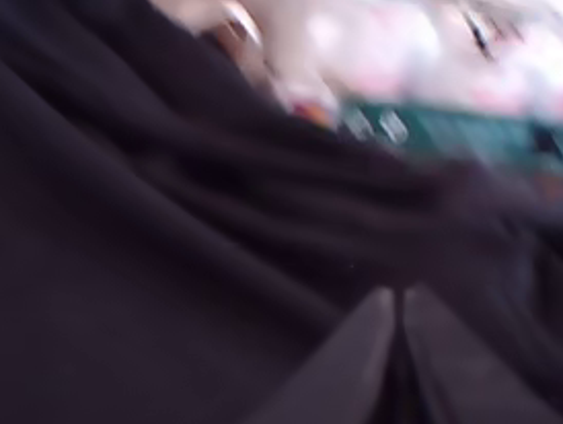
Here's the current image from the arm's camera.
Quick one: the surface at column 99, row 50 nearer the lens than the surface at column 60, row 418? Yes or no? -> no
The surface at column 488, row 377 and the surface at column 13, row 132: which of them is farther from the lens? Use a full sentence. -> Between the surface at column 13, row 132 and the surface at column 488, row 377, the one that lies farther from the camera is the surface at column 13, row 132.
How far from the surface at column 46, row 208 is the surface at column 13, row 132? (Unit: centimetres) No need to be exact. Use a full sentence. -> The Euclidean distance from the surface at column 13, row 132 to the surface at column 46, row 208 measures 5 cm.
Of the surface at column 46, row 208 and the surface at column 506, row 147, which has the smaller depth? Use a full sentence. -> Comparing how far the surface at column 46, row 208 and the surface at column 506, row 147 are from the camera, the nearer is the surface at column 46, row 208.
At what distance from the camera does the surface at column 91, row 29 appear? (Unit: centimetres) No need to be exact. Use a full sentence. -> From where the picture was taken, the surface at column 91, row 29 is about 58 cm away.
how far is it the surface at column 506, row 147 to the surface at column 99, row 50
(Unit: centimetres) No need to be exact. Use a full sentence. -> Measured in 3D, the distance from the surface at column 506, row 147 to the surface at column 99, row 50 is 27 cm.
